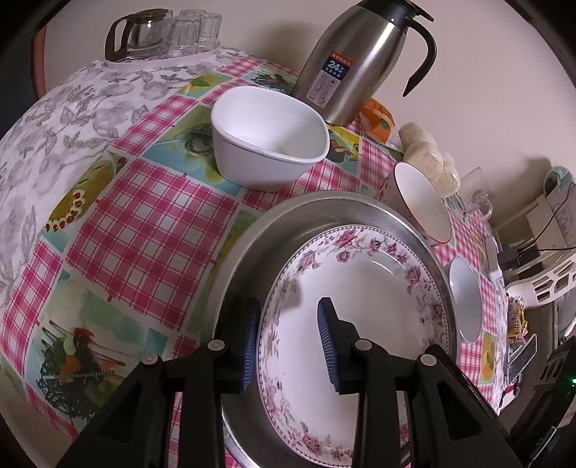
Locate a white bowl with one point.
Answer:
(268, 143)

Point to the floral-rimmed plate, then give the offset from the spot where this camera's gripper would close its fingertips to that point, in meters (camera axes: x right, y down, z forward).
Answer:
(360,302), offset (0.062, 0.011, 0.045)

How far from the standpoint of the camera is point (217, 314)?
9.9 cm

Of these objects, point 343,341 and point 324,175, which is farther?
point 324,175

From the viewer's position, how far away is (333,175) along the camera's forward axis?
266 millimetres

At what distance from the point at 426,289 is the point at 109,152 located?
1.153 feet

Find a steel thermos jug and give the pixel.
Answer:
(353, 54)

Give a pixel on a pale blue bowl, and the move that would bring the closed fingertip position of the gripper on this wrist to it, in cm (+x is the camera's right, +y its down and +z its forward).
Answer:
[464, 298], offset (25.9, 4.0, 10.9)

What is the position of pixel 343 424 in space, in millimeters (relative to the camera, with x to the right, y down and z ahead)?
(41, 129, 119)

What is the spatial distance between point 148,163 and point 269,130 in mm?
139

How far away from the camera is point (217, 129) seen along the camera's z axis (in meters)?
0.143

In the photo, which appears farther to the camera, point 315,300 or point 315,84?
point 315,84

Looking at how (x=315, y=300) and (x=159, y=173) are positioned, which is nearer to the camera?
(x=315, y=300)

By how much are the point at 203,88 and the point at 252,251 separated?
0.295 m

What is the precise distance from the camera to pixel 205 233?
0.572 feet

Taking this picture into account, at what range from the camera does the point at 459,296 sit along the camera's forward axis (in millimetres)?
246

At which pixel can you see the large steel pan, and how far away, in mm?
(317, 212), 152 mm

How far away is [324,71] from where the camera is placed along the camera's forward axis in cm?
25.0

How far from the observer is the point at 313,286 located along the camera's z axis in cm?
15.5

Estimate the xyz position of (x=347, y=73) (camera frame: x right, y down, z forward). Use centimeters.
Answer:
(8.7, -25.3, 23.8)

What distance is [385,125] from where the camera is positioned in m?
0.327

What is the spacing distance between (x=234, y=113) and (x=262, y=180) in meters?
0.083

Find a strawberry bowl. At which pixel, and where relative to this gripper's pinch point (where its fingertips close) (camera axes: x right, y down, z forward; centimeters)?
(421,201), offset (18.8, -9.9, 13.3)
